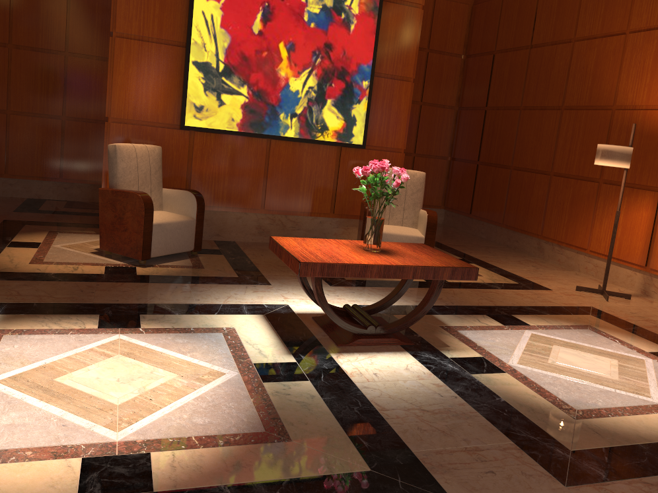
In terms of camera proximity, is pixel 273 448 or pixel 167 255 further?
pixel 167 255

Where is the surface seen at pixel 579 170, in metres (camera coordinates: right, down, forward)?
(2.90, -0.88, 6.73)

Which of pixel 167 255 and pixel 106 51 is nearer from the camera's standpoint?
pixel 167 255

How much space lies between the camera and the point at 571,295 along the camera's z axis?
5.56 metres

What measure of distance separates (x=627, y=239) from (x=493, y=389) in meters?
3.74

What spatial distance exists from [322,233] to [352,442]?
13.9ft

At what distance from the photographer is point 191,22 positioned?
557cm

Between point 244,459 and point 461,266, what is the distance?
6.27 feet

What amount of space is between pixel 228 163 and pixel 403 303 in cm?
252

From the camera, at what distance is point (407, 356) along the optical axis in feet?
11.5

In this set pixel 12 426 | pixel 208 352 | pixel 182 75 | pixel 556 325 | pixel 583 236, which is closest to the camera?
pixel 12 426

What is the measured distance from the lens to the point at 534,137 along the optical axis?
24.6 ft

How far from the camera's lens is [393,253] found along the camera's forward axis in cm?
378

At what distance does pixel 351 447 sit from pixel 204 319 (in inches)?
64.0

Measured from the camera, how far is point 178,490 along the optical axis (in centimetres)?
203

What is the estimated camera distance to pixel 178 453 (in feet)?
7.39

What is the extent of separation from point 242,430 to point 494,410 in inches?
49.6

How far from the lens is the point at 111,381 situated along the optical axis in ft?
9.09

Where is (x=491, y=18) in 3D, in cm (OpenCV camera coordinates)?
(238, -335, 844)

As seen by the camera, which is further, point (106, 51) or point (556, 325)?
point (106, 51)

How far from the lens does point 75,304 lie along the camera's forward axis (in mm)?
3753

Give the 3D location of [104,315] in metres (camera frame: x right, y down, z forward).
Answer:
(-1.38, 0.42, 3.61)

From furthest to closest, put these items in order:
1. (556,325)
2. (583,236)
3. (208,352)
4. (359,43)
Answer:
(583,236) → (359,43) → (556,325) → (208,352)
